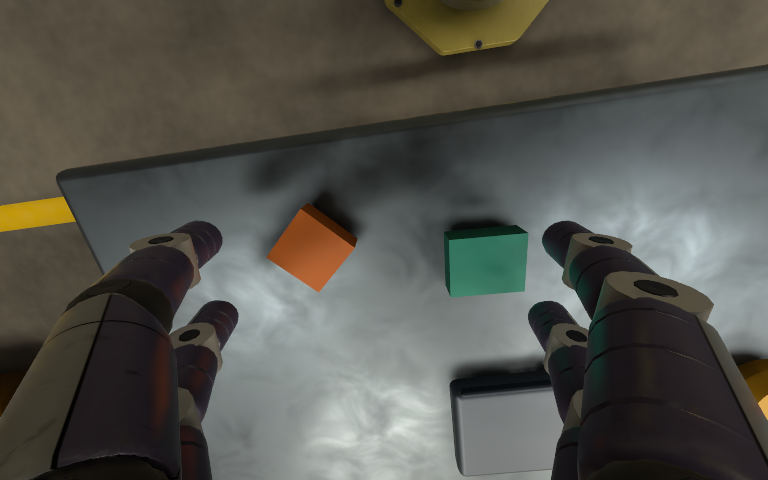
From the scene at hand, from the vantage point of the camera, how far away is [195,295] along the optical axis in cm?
26.6

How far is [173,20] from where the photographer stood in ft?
3.070

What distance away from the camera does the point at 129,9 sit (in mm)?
927

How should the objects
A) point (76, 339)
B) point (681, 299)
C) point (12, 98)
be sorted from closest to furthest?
point (76, 339)
point (681, 299)
point (12, 98)

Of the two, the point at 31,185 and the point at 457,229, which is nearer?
the point at 457,229

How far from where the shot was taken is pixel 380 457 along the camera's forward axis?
33.3 centimetres

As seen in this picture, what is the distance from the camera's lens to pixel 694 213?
0.777 feet

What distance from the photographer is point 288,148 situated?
0.223 m

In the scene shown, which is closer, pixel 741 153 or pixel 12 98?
pixel 741 153

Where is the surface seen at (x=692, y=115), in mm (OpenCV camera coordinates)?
(226, -91, 213)

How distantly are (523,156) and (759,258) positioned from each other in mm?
230

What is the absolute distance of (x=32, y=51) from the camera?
3.175 feet

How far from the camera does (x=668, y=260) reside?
25.0 cm

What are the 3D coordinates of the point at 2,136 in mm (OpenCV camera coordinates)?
(-1385, -376, 1057)

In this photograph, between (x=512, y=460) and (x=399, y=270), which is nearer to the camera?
(x=399, y=270)

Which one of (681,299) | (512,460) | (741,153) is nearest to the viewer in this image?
(681,299)

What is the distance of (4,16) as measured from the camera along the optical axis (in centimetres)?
93.6

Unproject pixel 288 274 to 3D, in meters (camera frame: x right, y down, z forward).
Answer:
(-0.085, 0.031, 0.258)

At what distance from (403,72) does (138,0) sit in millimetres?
864

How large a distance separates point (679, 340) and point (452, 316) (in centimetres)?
20.3

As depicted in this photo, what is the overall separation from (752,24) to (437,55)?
0.997 metres

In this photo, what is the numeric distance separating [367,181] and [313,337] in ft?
0.519

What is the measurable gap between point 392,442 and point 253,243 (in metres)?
0.265
